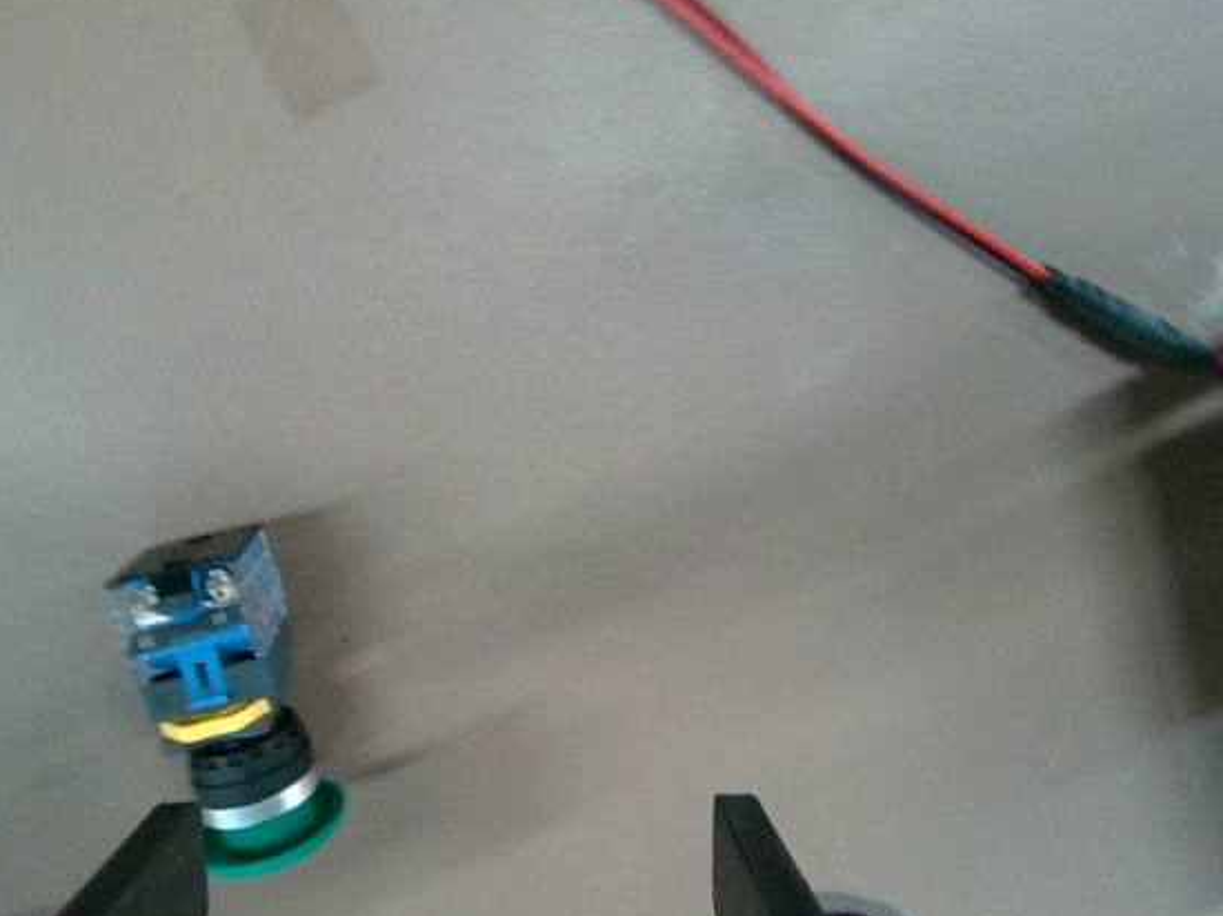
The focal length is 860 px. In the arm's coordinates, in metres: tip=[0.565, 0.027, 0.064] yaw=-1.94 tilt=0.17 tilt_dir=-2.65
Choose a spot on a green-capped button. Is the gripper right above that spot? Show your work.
Green-capped button: pixel (223, 692)
Where the gripper would land: (446, 670)
Error right in the image ≈ -0.052 m
Error up in the image ≈ 0.011 m, ignoring height (the point only appears below the landing spot because of the viewpoint)
Image right, in the arm's axes = (cos(yaw), sin(yaw)) = (cos(-1.94), sin(-1.94)) = (-0.361, -0.933)
Image up, in the arm's axes = (-sin(yaw), cos(yaw)) = (0.933, -0.361)
Move = error right · image right + error up · image up = -0.052 · (-0.361, -0.933) + 0.011 · (0.933, -0.361) = (0.029, 0.045) m
Goal = tip + move = (0.565, 0.027) + (0.029, 0.045) = (0.594, 0.072) m
Length of the move = √(0.029² + 0.045²) = 0.054 m
Lined up (within 0.02 m)? 0.054 ≥ 0.02, so no
